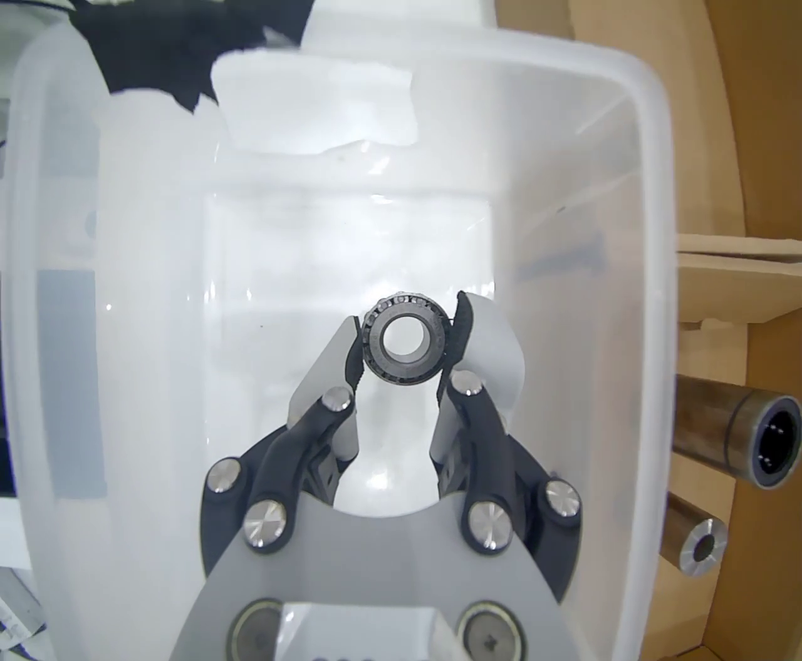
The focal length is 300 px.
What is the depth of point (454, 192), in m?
0.176
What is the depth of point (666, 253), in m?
0.089
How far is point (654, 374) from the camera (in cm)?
9.1
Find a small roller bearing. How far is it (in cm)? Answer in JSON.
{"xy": [383, 363], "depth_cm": 12.1}
